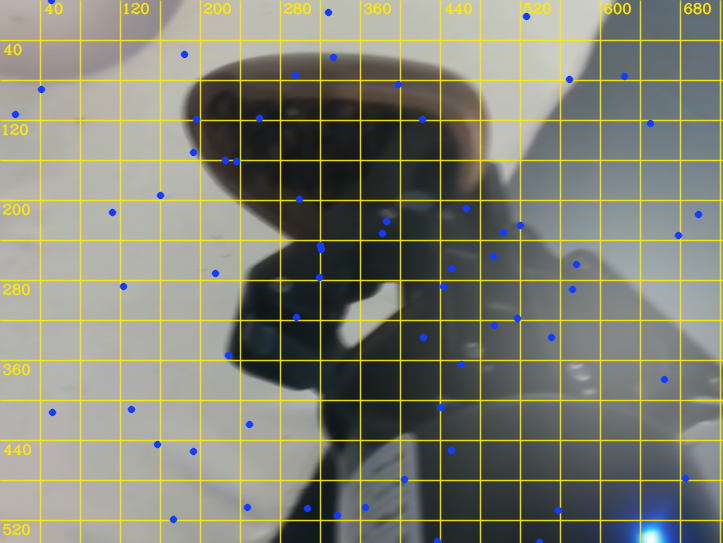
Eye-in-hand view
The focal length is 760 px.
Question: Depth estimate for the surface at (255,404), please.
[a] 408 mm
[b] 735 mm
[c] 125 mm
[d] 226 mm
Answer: b

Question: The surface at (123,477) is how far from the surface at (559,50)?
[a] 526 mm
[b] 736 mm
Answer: a

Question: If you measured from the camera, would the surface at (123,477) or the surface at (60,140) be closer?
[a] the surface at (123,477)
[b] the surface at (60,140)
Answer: b

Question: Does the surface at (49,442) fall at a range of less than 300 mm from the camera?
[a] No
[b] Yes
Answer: a

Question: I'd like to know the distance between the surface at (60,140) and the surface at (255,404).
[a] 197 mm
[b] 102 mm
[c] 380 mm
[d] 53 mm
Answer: c

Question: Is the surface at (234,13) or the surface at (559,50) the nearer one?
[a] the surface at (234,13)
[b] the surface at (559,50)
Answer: a

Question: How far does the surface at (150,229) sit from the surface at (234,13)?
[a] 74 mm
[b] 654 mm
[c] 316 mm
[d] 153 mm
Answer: d

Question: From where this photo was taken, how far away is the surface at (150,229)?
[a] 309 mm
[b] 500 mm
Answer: b

